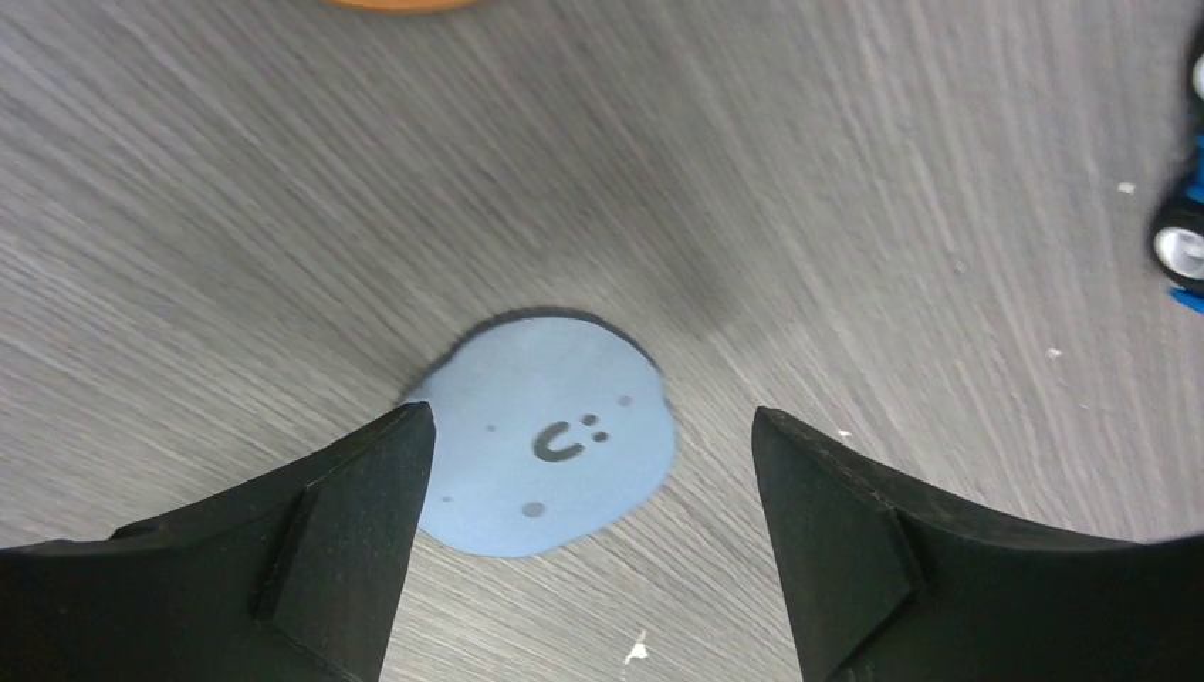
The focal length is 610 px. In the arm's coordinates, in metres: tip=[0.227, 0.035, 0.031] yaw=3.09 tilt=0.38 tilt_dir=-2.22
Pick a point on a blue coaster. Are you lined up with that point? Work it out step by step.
Blue coaster: pixel (545, 391)
Where the gripper would land: (575, 377)
Gap right in the image ≈ -0.008 m
Gap up in the image ≈ -0.003 m
Image right, in the arm's axes = (cos(yaw), sin(yaw)) = (cos(3.09), sin(3.09)) = (-0.999, 0.052)
Image up, in the arm's axes = (-sin(yaw), cos(yaw)) = (-0.052, -0.999)
Move = gap right * image right + gap up * image up = -0.008 * (-0.999, 0.052) + (-0.003) * (-0.052, -0.999) = (0.008, 0.003) m
New position = tip + move = (0.227, 0.035) + (0.008, 0.003) = (0.235, 0.038) m
Distance to move = sqrt(0.008^2 + 0.003^2) = 0.009 m
Lined up (within 0.02 m)? 0.009 < 0.02, so yes
